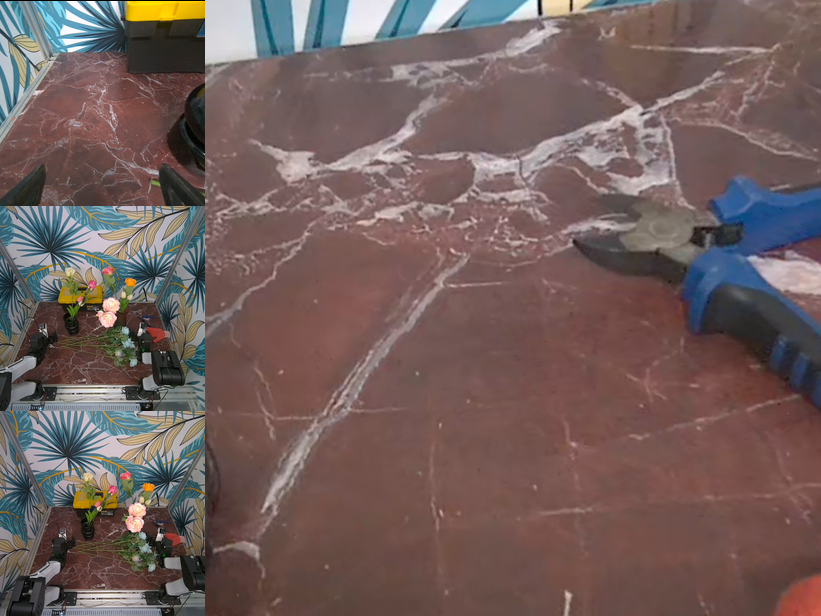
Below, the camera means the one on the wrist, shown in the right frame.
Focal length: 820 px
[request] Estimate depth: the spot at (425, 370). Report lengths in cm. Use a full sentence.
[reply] The distance between the lens and the spot at (425, 370) is 26.4 cm.
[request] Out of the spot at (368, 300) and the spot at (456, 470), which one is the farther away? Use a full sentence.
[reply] Of the spot at (368, 300) and the spot at (456, 470), the more remote from the camera is the spot at (368, 300).
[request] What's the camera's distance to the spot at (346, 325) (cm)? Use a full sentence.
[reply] The spot at (346, 325) appears at a camera distance of 27.9 cm.
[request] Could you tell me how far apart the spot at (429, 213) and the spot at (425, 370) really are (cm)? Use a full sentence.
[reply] Between the spot at (429, 213) and the spot at (425, 370), the distance is 7.7 cm.
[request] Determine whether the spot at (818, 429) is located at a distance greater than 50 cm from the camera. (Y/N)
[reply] N
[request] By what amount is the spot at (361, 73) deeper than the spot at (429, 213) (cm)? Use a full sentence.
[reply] The front-to-back separation from the spot at (429, 213) back to the spot at (361, 73) is 7.6 cm.
